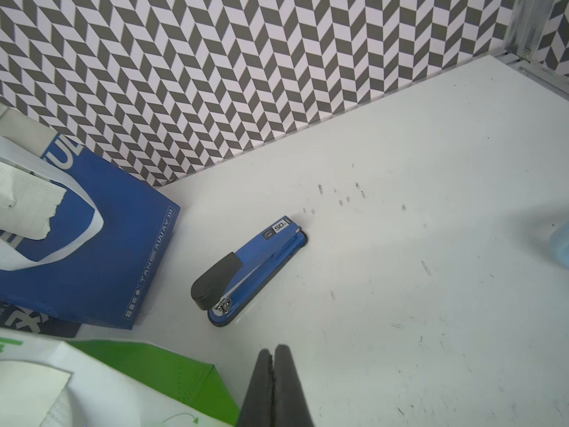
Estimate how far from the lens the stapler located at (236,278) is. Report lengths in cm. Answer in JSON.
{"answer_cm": 26.2}
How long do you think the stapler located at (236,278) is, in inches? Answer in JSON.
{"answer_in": 5.5}
